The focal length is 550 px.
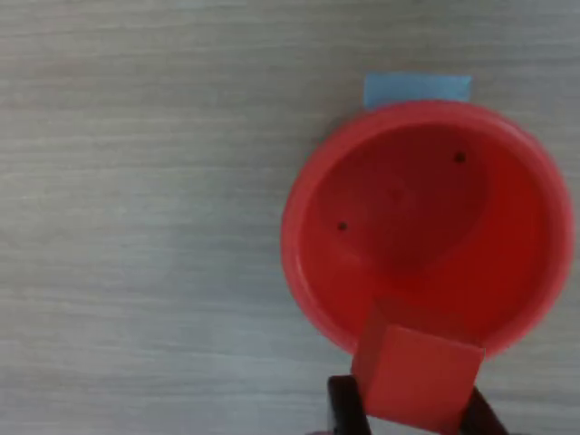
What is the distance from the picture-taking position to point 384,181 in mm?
249

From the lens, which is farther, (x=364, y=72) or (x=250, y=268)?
(x=250, y=268)

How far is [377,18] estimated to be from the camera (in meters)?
0.23

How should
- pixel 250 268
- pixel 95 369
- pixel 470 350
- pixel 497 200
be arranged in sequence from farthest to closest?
pixel 95 369 > pixel 250 268 > pixel 497 200 > pixel 470 350

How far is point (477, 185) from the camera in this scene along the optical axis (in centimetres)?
24.1

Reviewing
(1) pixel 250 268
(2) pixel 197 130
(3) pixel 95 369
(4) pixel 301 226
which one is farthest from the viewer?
(3) pixel 95 369

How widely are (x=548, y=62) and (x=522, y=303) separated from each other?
0.11 meters

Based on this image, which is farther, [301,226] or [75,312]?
[75,312]

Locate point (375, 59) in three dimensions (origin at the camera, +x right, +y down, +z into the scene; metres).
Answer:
(0.037, -0.068, 0.236)

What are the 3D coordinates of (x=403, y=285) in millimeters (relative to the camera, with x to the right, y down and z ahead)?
(51, 30, 249)

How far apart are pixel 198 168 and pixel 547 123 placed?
0.15 m

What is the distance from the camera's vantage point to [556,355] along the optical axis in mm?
275

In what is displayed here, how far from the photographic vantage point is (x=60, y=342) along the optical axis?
11.56 inches

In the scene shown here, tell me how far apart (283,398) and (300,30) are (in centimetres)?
18.5

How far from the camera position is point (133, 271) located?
0.28 m

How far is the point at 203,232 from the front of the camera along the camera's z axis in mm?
268

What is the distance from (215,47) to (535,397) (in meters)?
0.23

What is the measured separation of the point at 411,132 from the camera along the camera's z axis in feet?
0.78

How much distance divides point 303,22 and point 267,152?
58 mm

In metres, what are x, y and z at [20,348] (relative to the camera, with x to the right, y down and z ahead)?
(-0.142, 0.069, 0.297)

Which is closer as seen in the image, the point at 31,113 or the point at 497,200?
the point at 497,200

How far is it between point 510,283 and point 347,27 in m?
0.12

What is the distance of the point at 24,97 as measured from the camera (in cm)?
25.3
